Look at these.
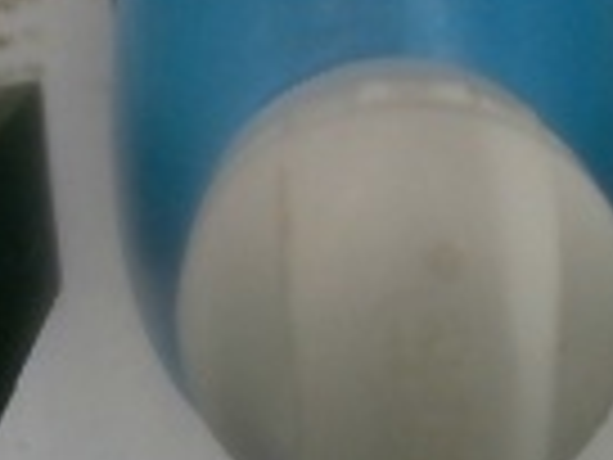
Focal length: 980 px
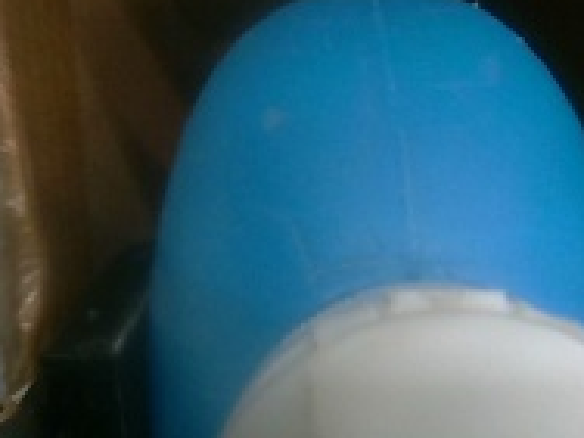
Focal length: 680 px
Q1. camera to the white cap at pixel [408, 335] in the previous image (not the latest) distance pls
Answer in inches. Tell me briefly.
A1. Roughly 2.4 inches.

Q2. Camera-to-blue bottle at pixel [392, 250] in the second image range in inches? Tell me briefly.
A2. Roughly 2.7 inches from the viewpoint.

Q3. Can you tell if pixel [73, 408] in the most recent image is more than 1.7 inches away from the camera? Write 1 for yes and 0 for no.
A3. 1

